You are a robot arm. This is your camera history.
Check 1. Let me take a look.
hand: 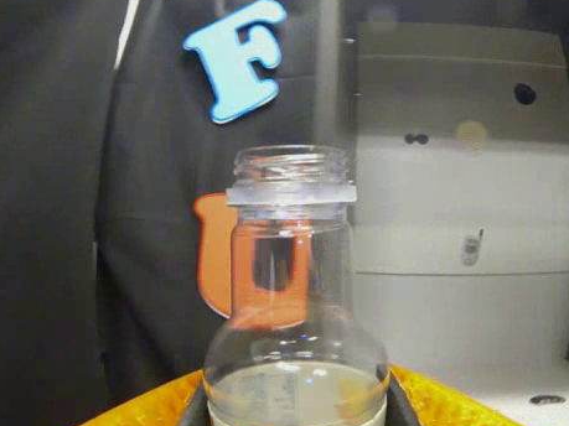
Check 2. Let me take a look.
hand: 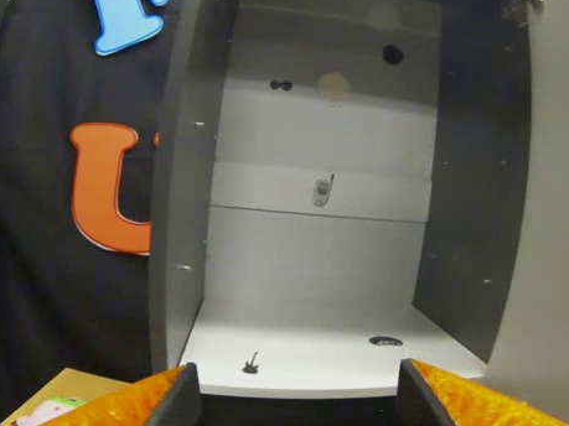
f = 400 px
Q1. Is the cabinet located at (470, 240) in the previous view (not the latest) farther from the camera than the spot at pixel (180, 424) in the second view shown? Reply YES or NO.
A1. YES

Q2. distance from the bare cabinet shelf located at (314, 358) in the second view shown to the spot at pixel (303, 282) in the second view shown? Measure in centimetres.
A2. 18.8 centimetres

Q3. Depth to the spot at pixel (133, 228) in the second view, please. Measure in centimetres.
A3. 72.6 centimetres

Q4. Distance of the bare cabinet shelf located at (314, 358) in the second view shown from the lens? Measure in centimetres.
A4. 39.4 centimetres

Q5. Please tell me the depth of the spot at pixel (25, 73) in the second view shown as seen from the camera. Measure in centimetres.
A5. 68.7 centimetres

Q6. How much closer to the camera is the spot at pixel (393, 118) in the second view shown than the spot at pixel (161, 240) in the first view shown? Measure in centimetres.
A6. 23.0 centimetres

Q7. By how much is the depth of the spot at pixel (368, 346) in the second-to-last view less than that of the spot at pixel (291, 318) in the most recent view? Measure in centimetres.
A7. 39.8 centimetres

